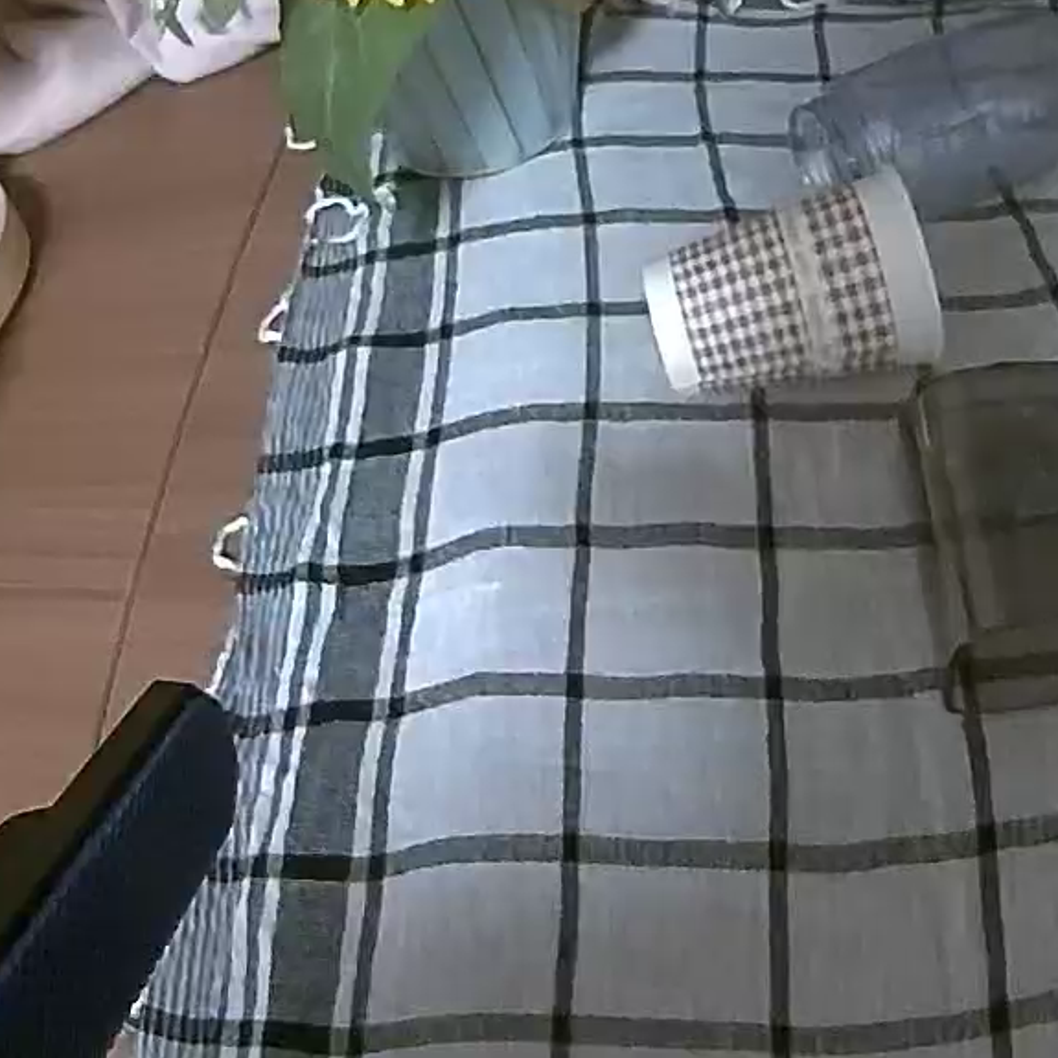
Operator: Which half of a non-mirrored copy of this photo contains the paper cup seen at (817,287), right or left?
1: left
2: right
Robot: 2
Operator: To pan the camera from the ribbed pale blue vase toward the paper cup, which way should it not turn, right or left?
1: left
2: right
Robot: 1
